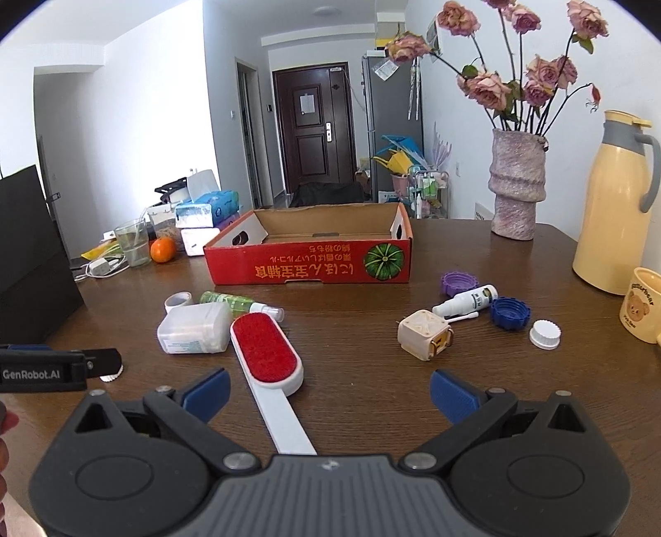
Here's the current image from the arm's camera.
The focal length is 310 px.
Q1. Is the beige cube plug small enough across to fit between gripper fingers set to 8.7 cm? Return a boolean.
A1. True

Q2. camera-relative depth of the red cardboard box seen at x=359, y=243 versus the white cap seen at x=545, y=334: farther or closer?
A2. farther

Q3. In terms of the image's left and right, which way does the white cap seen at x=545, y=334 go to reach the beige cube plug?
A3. left

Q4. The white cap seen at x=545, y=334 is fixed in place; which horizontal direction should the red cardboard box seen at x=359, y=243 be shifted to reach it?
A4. right

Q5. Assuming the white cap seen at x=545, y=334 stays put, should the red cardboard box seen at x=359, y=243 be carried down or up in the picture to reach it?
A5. down

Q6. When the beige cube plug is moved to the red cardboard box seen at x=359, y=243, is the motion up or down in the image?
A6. up

